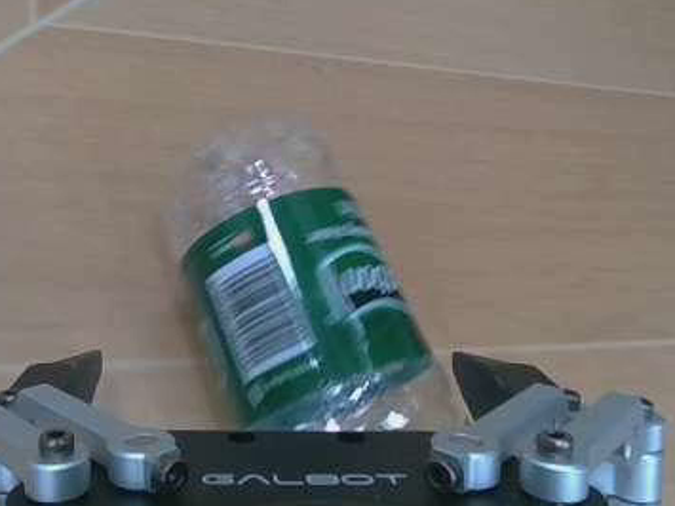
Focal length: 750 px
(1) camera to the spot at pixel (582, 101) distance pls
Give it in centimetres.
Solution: 37.9 centimetres
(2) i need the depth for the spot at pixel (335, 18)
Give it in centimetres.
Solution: 34.2 centimetres
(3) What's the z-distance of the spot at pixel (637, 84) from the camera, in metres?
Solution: 0.402 metres
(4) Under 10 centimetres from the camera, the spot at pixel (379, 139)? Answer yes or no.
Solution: no
